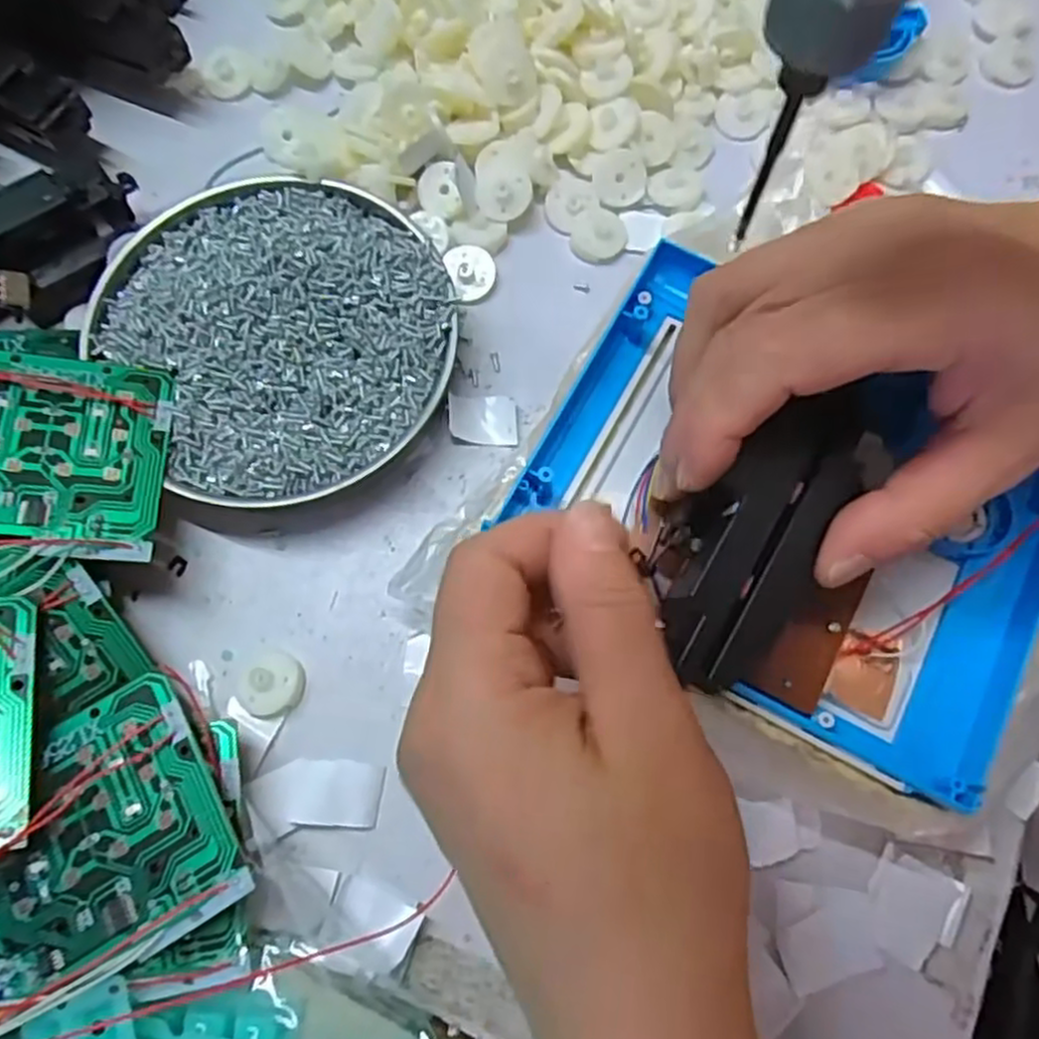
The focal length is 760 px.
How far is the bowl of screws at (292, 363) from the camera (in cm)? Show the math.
Edges: (81, 342), (457, 342)
Physical size ≈ 14.5 cm
Size in pixels = 457 - 81 = 376 px
Distance = focal length · physical size / size in pixels = 760 · 14.5 / 376 = 29.3 cm
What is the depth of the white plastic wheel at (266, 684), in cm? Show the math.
Edges: (237, 684), (305, 684)
Physical size ≈ 2.4 cm
Size in pixels = 305 - 237 = 68 px
Distance = focal length · physical size / size in pixels = 760 · 2.4 / 68 = 26.8 cm
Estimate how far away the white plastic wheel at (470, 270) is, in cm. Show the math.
Edges: (460, 245), (481, 300)
Physical size ≈ 2.4 cm
Size in pixels = √((481 - 460)² + (300 - 245)²) = 59 px
Distance = focal length · physical size / size in pixels = 760 · 2.4 / 59 = 30.9 cm
